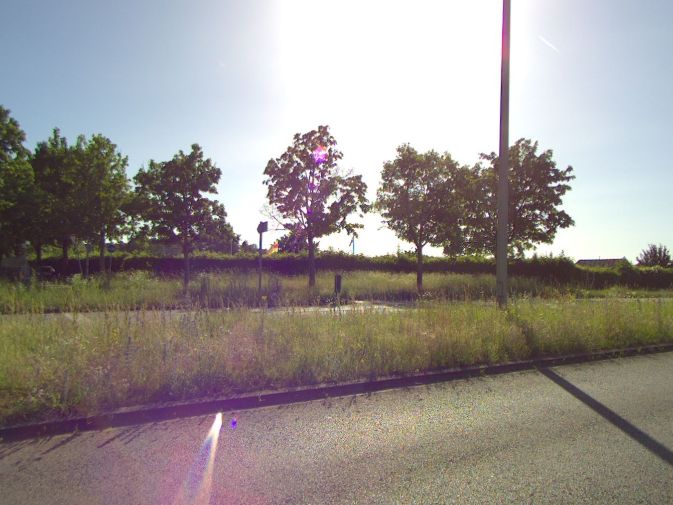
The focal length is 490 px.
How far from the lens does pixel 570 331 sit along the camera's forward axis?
9.56 meters

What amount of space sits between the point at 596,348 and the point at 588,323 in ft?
3.11

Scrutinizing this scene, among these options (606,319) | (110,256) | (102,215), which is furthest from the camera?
(110,256)

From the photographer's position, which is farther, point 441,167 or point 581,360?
point 441,167

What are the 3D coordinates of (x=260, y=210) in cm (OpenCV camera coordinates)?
(-535, -281, 3390)

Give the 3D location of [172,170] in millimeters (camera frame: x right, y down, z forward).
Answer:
(-10321, -4984, 30076)

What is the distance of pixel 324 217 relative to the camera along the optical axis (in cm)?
3407

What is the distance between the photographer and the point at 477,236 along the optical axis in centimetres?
4219

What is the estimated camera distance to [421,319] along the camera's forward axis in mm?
9452

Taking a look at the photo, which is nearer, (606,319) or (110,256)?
(606,319)

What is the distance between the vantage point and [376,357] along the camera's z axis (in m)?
7.00

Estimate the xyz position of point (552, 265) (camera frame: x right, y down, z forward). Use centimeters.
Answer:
(2015, 125, 4881)

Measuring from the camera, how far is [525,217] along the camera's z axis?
42.1m

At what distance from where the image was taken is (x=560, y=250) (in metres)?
50.2

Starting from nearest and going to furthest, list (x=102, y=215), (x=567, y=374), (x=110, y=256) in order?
(x=567, y=374)
(x=102, y=215)
(x=110, y=256)

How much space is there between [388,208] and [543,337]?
89.8 feet

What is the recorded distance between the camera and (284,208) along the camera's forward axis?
34631 mm

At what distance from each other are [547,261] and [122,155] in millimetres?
39757

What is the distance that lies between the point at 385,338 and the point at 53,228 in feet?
123

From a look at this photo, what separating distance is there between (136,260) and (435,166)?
2482cm

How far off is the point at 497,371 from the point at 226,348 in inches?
160

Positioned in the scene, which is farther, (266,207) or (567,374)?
(266,207)

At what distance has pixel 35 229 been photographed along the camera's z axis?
3922cm
